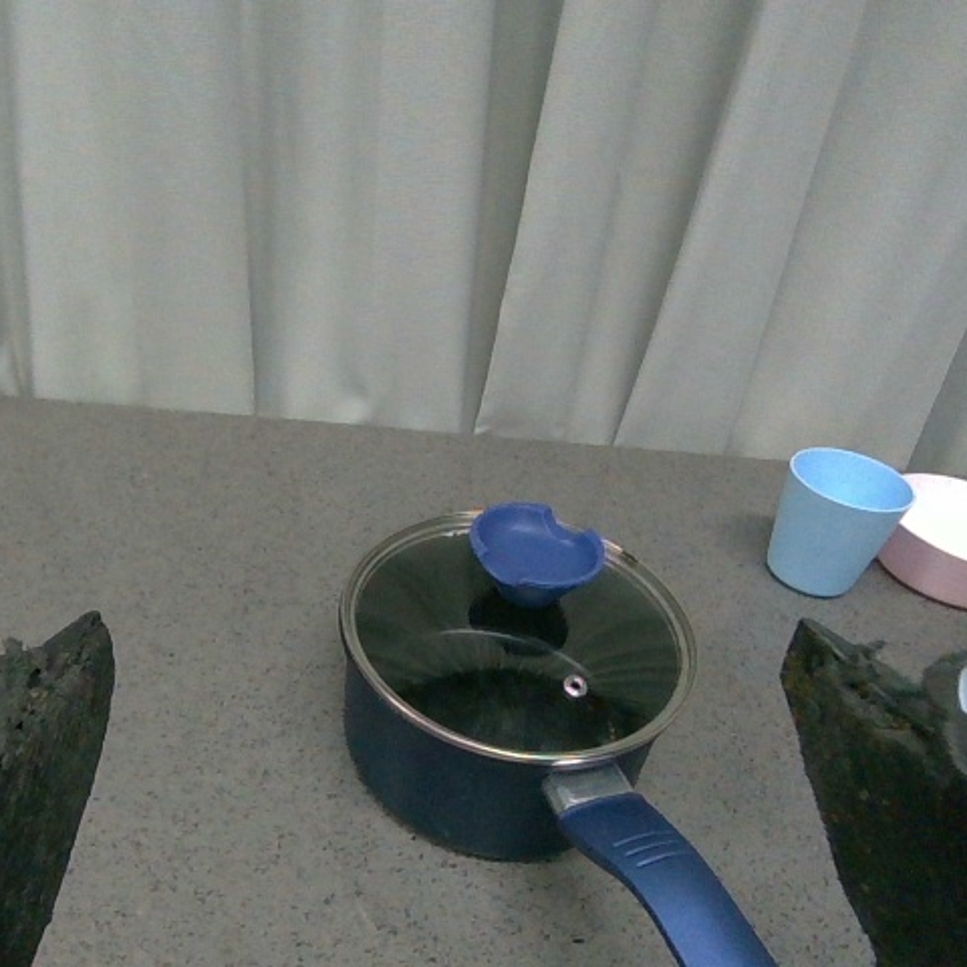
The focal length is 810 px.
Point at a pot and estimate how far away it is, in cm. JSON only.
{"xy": [518, 756], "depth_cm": 31.9}
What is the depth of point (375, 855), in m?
0.373
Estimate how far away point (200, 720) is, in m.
0.434
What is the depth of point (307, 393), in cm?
71.8
